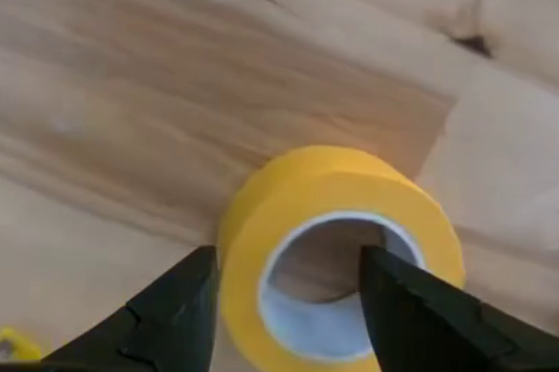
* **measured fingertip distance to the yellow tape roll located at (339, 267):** 3.1 centimeters
